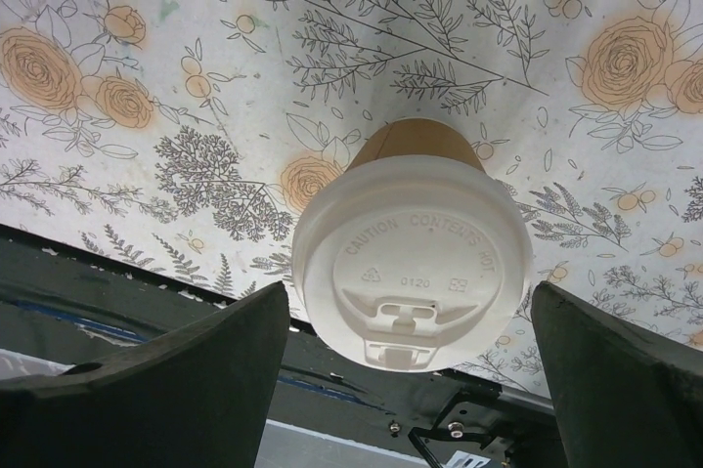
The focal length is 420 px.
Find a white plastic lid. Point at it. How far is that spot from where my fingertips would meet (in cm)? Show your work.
Where the fingertips would meet: at (409, 291), depth: about 14.9 cm
White plastic lid: at (412, 241), depth: about 13.5 cm
Ahead = object depth - fingertip depth = 13.5 - 14.9 = -1.4 cm
Right of the fingertips: about 0.1 cm
Down from the fingertips: about -1.8 cm
Straight-line distance = sqrt(ahead^2 + right^2 + down^2) = sqrt((-1.4)^2 + 0.1^2 + (-1.8)^2) = 2.3 cm
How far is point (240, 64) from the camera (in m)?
0.206
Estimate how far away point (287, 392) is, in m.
0.348
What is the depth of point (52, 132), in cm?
22.9
